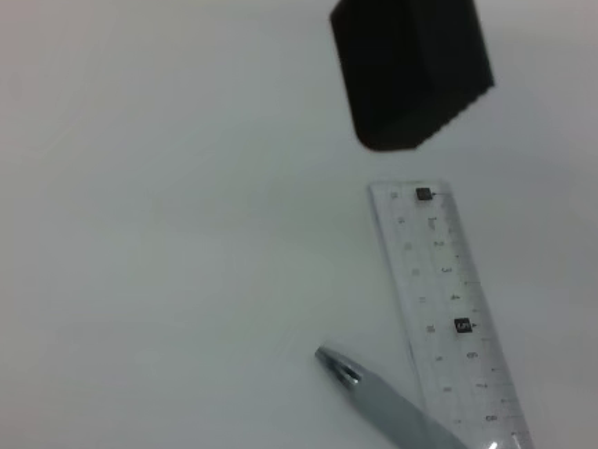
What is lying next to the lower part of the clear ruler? A grey pen
Tell me the distance from the camera to pixel <529, 116>. I need it in inches. 11.6 in
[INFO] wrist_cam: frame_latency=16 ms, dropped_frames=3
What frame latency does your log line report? The log line reports a frame latency of 16 ms.
If I'm looking through this camera, how far away is the ruler @ <457, 373>? I need it in inches. 9.7 in
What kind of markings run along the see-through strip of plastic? Numbers and measuring lines
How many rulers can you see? You can see one ruler.
